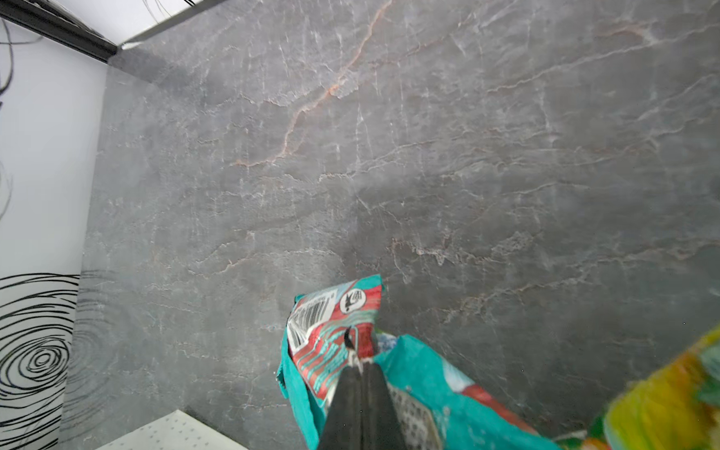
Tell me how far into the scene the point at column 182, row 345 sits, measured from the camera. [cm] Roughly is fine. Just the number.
30

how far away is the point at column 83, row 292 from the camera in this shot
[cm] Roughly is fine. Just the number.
46

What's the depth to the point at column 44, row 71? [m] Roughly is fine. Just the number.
0.46

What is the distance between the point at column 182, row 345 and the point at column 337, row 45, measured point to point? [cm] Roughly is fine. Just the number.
32

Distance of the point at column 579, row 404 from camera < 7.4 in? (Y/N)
Y

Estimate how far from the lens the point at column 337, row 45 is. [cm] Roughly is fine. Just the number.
22

